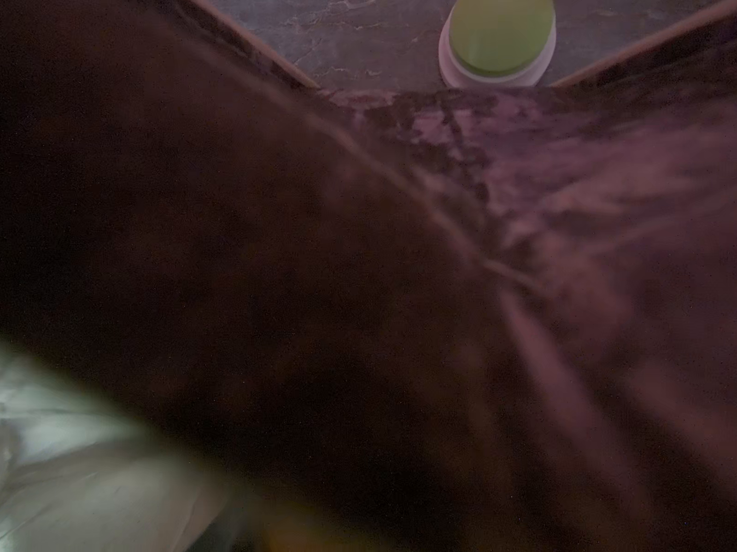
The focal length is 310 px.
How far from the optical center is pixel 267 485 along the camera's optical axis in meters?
0.079

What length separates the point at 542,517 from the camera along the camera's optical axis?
0.062 meters

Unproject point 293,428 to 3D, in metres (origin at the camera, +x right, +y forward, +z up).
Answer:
(-0.014, 0.061, -0.027)

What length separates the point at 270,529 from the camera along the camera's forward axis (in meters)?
0.080

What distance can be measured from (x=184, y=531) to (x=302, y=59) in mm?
323

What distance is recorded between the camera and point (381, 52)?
267 millimetres

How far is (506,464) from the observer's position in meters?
0.067

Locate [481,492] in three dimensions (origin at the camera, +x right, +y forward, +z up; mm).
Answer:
(22, 60, -39)

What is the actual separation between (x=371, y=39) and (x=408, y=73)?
4.7cm

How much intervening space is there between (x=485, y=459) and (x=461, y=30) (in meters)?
0.259

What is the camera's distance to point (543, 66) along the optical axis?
0.735ft

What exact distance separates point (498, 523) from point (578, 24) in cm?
31.4

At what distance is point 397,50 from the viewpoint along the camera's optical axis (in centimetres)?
26.4

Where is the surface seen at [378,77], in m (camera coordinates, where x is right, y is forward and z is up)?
(0.009, 0.267, 0.163)

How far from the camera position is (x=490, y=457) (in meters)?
0.080

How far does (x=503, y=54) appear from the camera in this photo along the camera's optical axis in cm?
21.5
